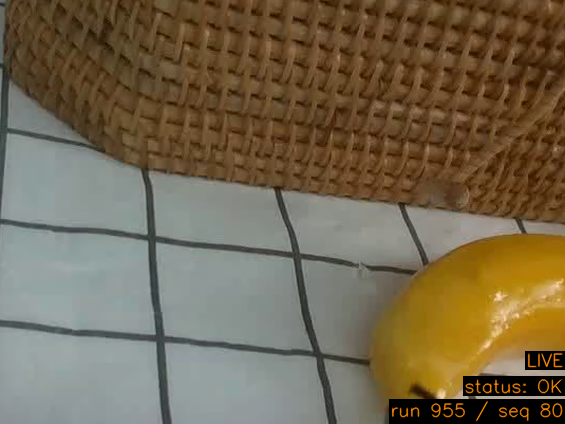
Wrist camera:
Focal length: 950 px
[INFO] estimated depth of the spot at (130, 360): 0.274 m
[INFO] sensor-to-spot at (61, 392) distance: 0.256 m
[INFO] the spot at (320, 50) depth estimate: 0.289 m
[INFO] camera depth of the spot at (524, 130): 0.322 m
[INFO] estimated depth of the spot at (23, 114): 0.335 m
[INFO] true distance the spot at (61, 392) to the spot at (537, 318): 0.141 m
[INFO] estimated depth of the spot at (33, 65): 0.326 m
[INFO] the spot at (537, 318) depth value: 0.294 m
